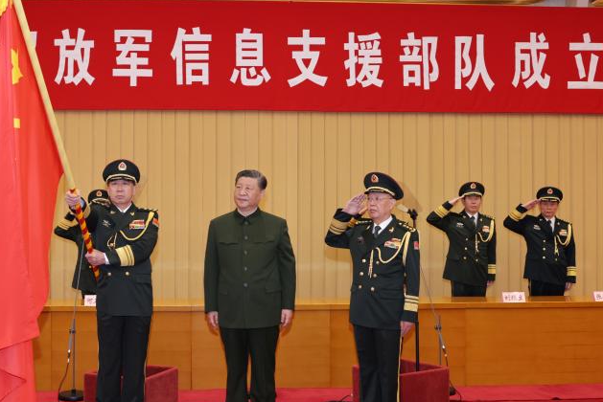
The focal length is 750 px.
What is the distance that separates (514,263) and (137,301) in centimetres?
472

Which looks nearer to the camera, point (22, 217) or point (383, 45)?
point (22, 217)

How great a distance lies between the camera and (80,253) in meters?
4.85

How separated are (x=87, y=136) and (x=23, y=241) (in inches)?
170

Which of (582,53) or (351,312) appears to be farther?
(582,53)

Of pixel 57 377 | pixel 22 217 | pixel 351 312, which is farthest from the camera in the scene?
pixel 57 377

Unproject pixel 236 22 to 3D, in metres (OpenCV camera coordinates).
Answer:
(-0.60, -1.64, 6.93)

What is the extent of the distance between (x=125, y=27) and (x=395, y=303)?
4.20 meters

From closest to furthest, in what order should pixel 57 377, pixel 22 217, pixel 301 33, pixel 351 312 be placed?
pixel 22 217 → pixel 351 312 → pixel 57 377 → pixel 301 33

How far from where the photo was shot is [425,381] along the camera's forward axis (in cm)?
439

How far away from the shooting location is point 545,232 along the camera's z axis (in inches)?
238

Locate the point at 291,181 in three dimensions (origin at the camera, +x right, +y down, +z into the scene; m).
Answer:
(-0.10, -0.19, 7.20)

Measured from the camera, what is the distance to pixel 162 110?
7.00 meters

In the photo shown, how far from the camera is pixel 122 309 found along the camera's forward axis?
371 centimetres

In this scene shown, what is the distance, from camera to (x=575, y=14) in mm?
7327

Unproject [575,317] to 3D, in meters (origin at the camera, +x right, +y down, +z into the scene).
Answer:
(1.91, 0.82, 5.40)

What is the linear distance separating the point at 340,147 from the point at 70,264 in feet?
9.18

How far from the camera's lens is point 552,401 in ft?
16.1

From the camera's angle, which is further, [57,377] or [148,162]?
[148,162]

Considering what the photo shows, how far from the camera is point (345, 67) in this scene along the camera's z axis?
7048 millimetres

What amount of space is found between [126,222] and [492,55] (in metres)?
4.57

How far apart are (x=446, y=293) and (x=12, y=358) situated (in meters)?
5.19

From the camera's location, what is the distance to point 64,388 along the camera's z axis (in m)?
4.92
